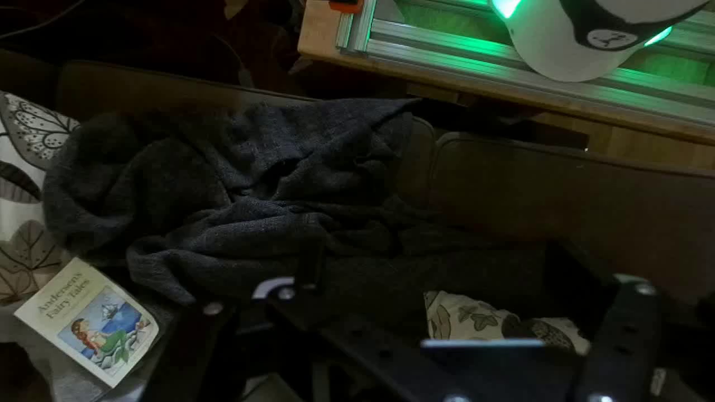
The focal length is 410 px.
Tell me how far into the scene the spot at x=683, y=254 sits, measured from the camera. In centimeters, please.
76.4 centimeters.
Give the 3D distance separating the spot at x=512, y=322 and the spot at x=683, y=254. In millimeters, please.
371 millimeters.
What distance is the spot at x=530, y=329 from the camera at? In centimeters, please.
67.0 centimeters.
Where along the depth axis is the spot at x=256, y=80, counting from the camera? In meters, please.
1.000 meters.
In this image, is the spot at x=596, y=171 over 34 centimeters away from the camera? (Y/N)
Y.
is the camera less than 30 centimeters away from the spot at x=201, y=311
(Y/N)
Y.
